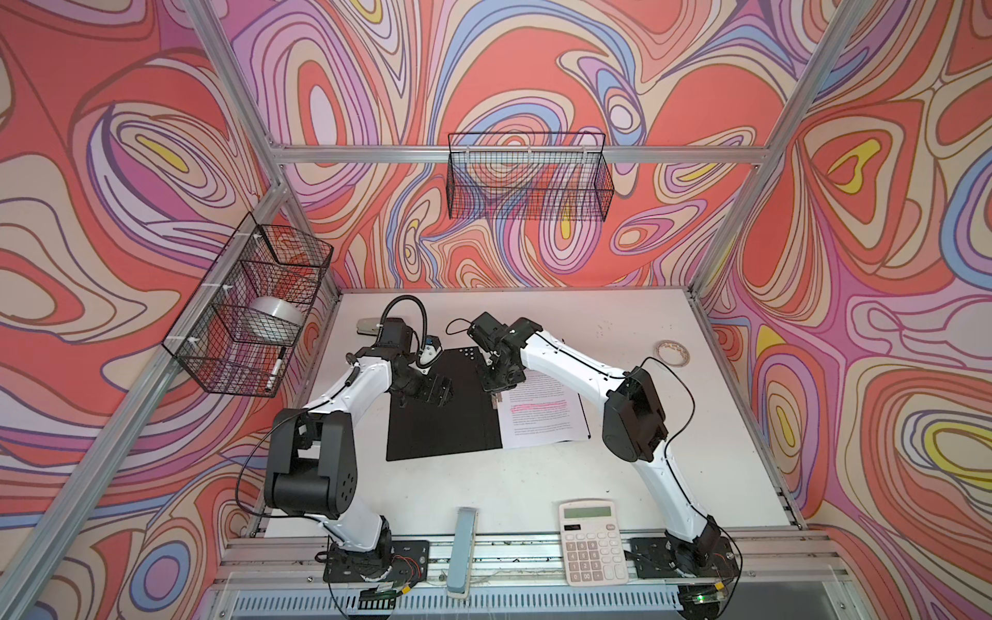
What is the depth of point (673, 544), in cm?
67.3
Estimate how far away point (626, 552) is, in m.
0.742
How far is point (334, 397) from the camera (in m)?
0.522
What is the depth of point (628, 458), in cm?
59.2
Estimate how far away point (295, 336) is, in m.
0.751
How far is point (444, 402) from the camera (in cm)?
82.1
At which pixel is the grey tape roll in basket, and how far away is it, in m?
(292, 314), 0.750 m
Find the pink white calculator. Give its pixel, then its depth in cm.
(594, 554), 73.7 cm
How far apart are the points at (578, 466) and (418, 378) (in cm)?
42.4
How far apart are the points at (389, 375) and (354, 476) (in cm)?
18.9
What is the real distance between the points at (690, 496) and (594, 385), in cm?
26.6
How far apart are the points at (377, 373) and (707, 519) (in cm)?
61.3
